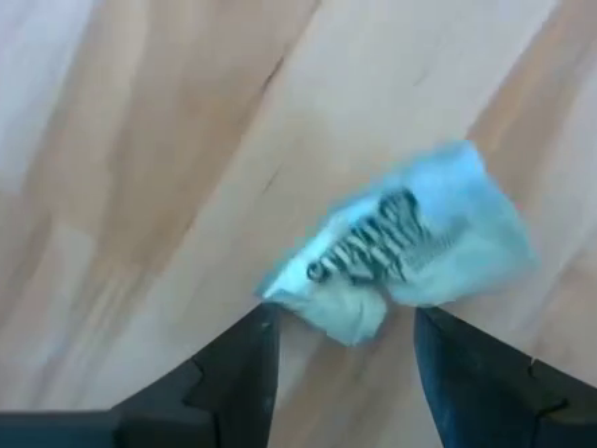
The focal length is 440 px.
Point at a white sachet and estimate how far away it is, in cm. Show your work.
Position in the image: (422, 240)
Opposite edges: (297, 312), (501, 194)
Apparent size = √((501 - 297)² + (312 - 194)²) = 236 px
Actual size ≈ 5.7 cm
Depth = focal length × actual size / apparent size = 440 × 5.7 / 236 = 10.6 cm
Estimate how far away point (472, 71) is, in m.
0.105
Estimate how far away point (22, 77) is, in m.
0.091
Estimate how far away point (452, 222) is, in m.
0.105
